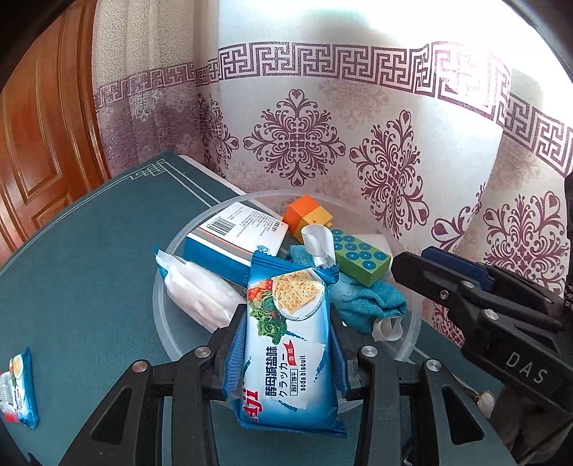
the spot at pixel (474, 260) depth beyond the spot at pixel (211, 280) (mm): 57
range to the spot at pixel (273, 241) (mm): 182
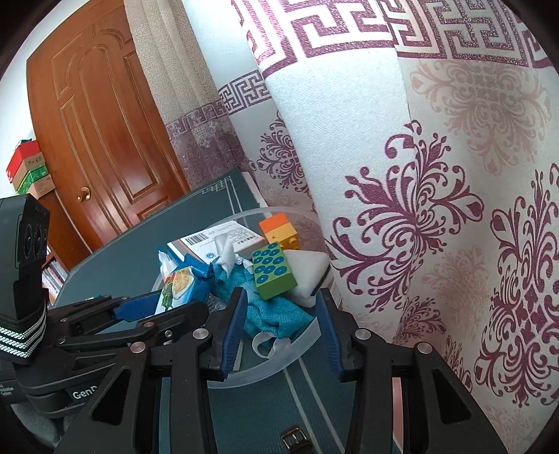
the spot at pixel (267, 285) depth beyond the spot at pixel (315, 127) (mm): 81
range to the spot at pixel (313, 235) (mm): 237
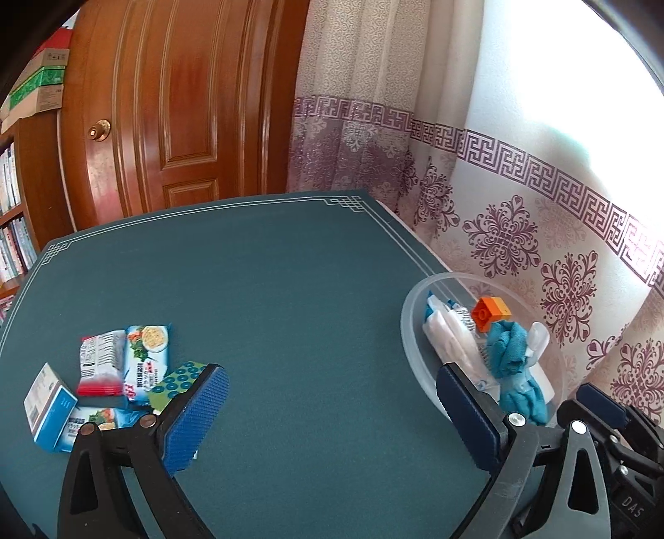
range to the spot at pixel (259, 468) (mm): 150
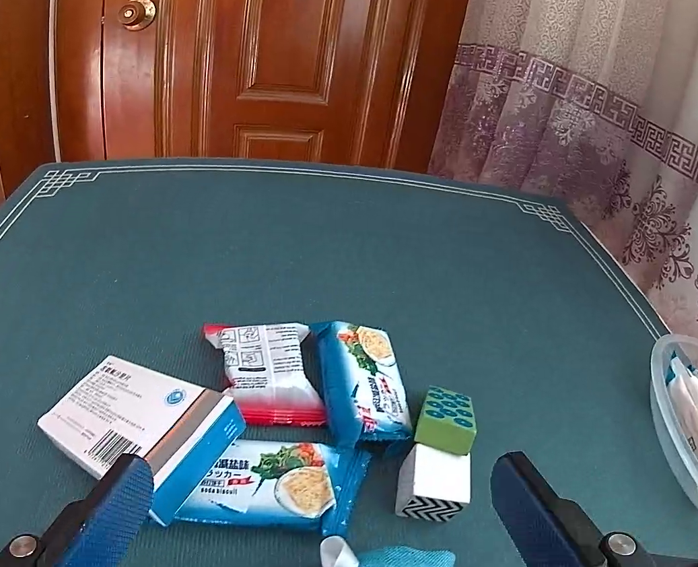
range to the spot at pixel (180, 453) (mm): 146
